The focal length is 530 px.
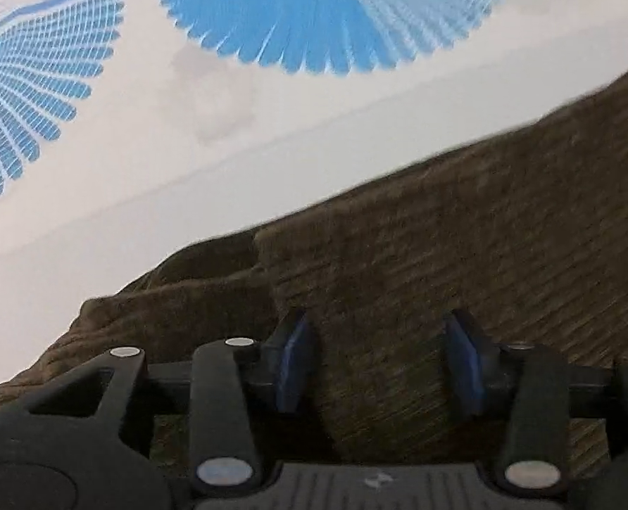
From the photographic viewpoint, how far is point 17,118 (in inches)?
10.70

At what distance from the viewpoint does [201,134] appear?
0.266m

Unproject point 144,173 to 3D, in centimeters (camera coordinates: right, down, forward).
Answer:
(-8.7, -4.0, 25.6)

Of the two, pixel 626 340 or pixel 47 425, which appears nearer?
pixel 47 425

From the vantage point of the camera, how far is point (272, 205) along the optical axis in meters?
0.249

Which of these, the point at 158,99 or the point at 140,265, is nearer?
the point at 140,265

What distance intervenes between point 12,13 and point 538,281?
1.259 feet

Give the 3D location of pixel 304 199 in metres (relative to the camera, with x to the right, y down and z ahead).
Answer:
(-0.005, -0.026, 0.250)

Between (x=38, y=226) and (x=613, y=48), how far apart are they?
14.48 inches

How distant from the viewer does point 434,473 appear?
2.55 inches

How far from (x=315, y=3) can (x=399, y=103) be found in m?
0.097

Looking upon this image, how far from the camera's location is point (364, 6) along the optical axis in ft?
0.996

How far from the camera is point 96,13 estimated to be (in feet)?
1.010

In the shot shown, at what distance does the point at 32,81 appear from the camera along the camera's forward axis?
284mm

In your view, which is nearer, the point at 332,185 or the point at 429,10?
the point at 332,185

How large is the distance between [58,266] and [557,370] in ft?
0.737

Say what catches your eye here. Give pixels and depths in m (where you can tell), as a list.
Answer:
- pants (574, 231)
- bed sheet (326, 160): 0.258 m

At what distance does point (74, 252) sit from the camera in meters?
0.238
